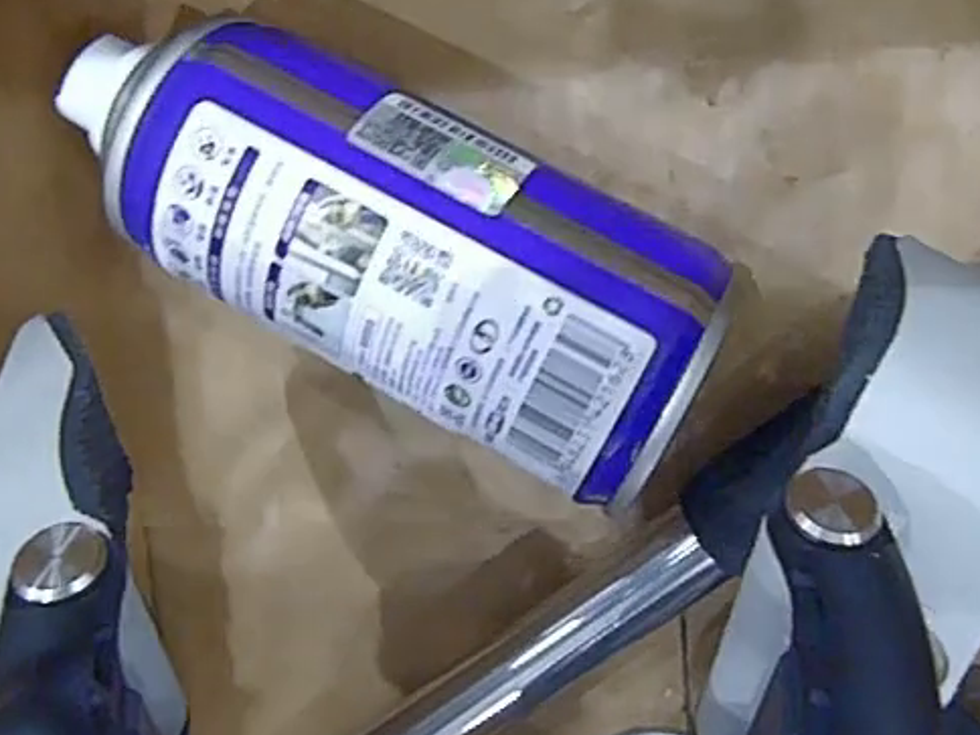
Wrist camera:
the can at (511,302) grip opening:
0.040m
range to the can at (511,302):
0.131m
